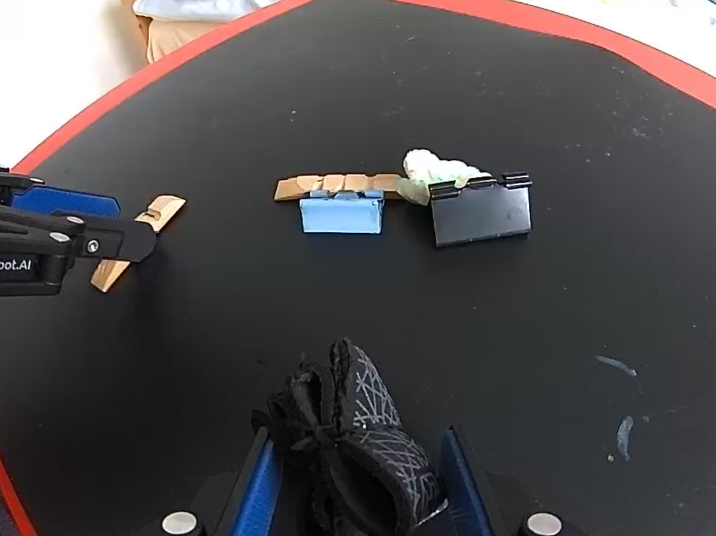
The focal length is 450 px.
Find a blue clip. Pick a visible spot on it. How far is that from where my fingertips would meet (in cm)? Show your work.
Where the fingertips would meet: pixel (362, 453), depth ≈ 12.9 cm
Blue clip: pixel (348, 211), depth ≈ 17.3 cm
Ahead = object depth - fingertip depth = 17.3 - 12.9 = 4.4 cm
Right of the fingertips ≈ -0.5 cm
Down from the fingertips ≈ -8.2 cm
Distance = √(ahead² + right² + down²) = √(4.4² + (-0.5)² + (-8.2)²) = 9.3 cm
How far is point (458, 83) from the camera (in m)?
0.240
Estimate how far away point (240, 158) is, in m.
0.218
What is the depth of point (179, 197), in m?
0.207
